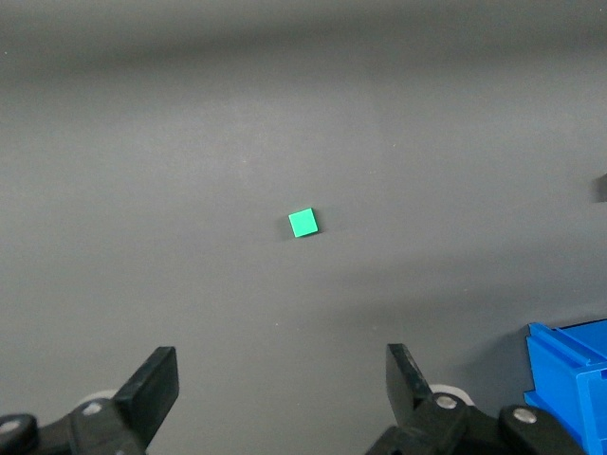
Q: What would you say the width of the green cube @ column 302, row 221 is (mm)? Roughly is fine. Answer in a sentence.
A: My estimate is 40 mm.
